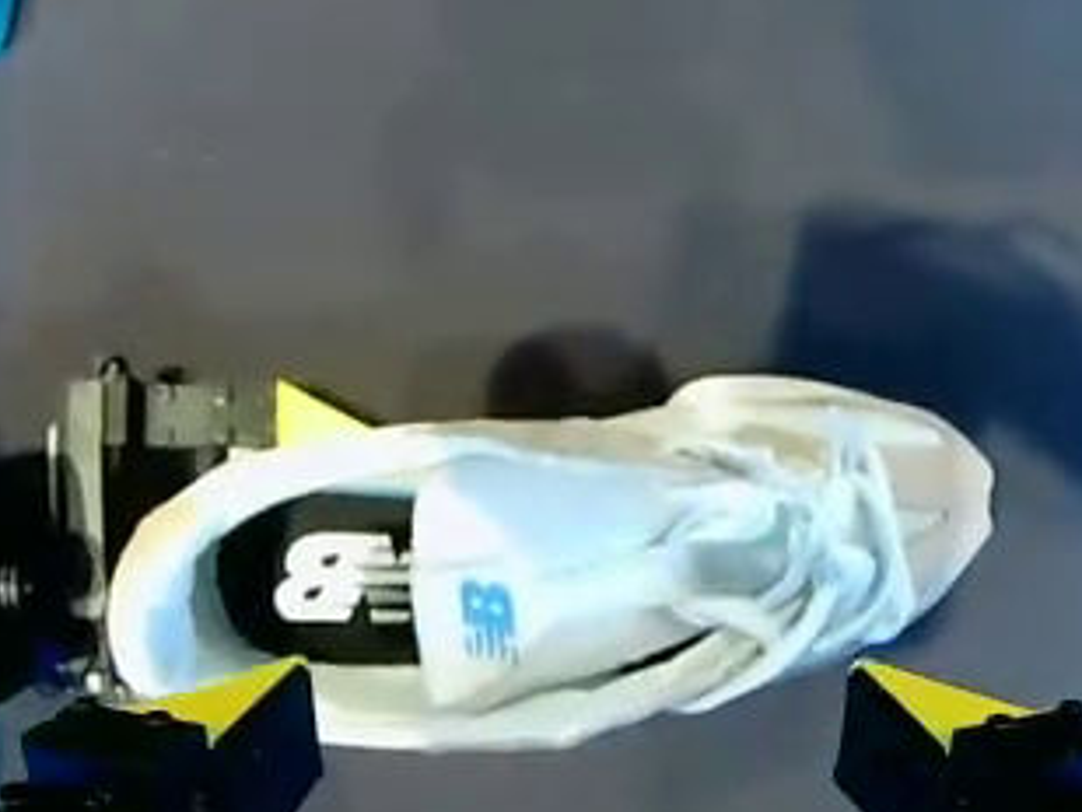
Holding the camera still, in which sideways direction must the black insole be moved to be centred in the image?
right
With the white shoe as the reference, is the black insole to its left or right in the image?
left
Is the white shoe less broad than 0.05 m?
no
